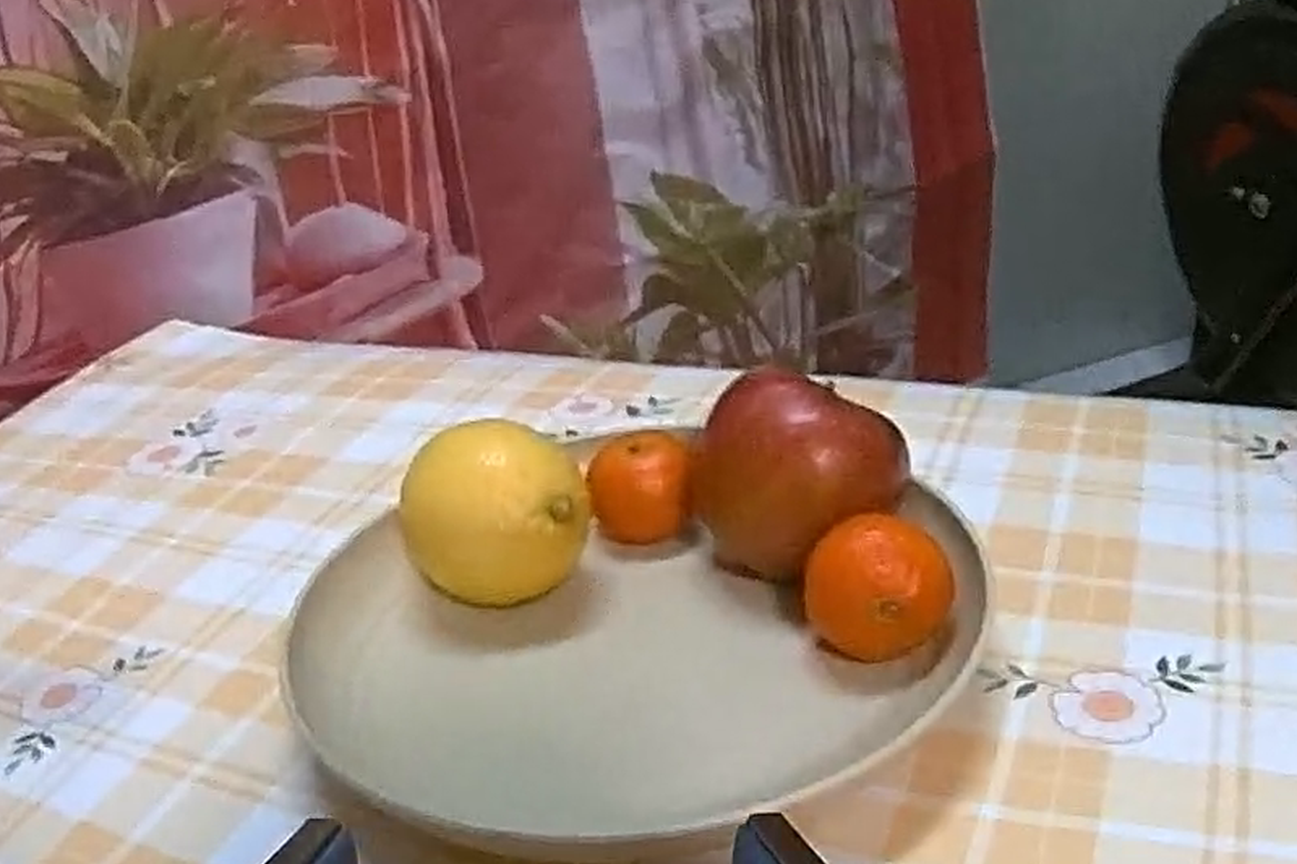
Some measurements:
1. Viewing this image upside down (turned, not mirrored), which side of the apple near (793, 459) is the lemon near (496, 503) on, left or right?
right
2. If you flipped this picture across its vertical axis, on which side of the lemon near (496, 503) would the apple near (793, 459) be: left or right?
left
